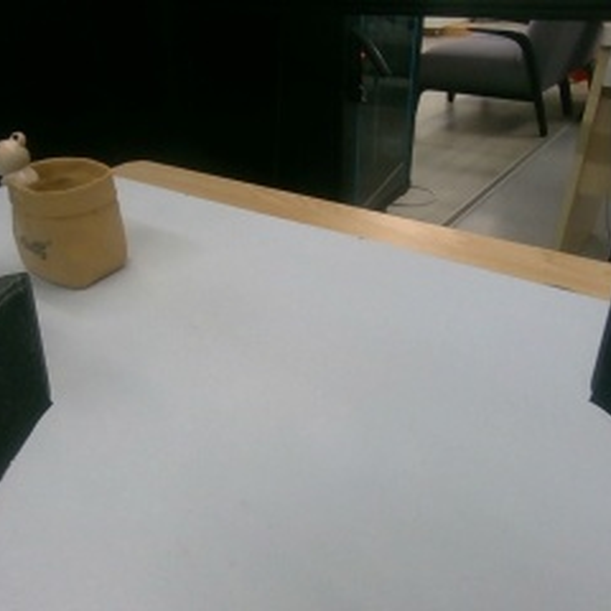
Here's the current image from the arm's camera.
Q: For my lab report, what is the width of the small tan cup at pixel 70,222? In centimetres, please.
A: Roughly 7.6 cm.
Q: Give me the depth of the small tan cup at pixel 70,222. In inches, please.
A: The camera is 15.0 in from the small tan cup at pixel 70,222.
